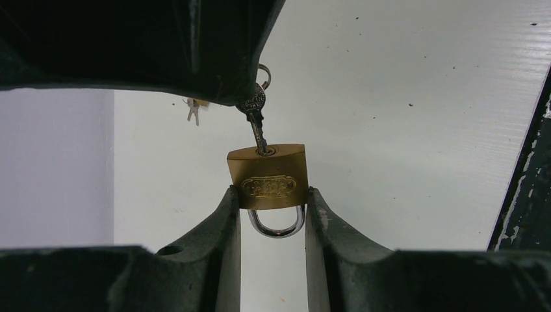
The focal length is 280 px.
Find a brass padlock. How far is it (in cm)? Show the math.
Pixel: (268, 177)
Edges: (233, 181), (306, 173)
Apparent size = √((306 - 233)² + (181 - 173)²) = 73 px
Real size ≈ 3.6 cm
Distance = focal length · real size / apparent size = 280 · 3.6 / 73 = 13.8 cm
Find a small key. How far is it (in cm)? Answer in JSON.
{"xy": [249, 107], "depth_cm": 12.6}
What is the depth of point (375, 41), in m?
0.294
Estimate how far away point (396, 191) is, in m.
0.299
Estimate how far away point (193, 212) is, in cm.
50.1
